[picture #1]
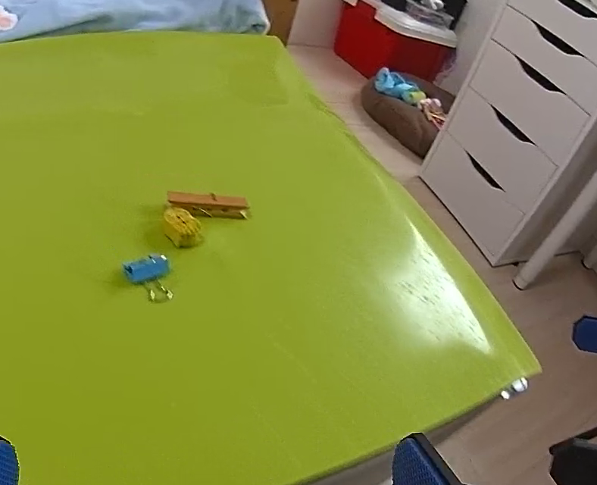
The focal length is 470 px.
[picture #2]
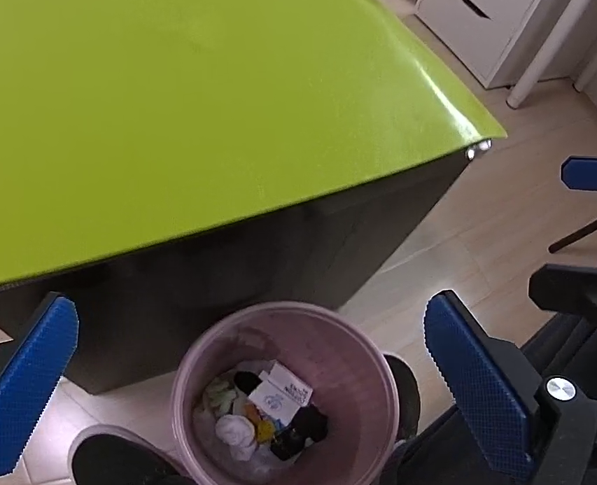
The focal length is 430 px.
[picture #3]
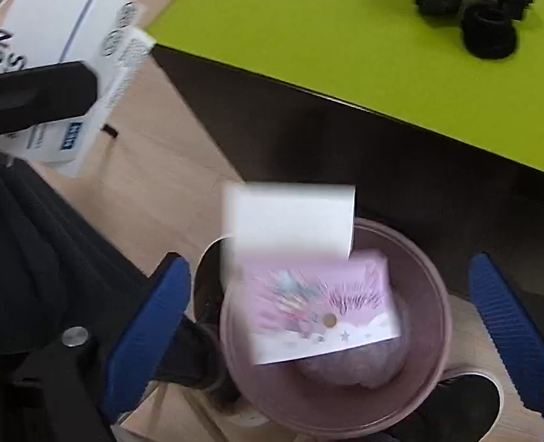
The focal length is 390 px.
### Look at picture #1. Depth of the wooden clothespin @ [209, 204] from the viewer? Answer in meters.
0.332 m

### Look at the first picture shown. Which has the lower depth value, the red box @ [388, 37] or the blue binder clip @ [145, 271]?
the blue binder clip

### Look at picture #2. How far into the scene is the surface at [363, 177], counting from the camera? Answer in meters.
0.280 m

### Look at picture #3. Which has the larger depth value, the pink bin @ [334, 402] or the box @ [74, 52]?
the pink bin

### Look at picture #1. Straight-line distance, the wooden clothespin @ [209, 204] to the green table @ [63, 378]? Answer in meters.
0.164 m

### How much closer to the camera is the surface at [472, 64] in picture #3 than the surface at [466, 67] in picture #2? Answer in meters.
0.891 m

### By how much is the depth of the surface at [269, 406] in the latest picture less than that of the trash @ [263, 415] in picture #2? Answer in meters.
0.186 m

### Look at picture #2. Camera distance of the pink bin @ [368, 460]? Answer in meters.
0.378 m

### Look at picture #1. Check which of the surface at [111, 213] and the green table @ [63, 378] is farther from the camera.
the surface at [111, 213]

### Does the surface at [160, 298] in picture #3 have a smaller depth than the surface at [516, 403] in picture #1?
yes

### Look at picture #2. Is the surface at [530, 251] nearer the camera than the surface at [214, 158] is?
no

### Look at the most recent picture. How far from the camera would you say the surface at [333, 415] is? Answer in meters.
0.365 m

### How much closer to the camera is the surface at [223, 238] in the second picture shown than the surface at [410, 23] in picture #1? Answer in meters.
1.295 m

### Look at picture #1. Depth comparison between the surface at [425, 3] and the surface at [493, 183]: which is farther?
the surface at [425, 3]

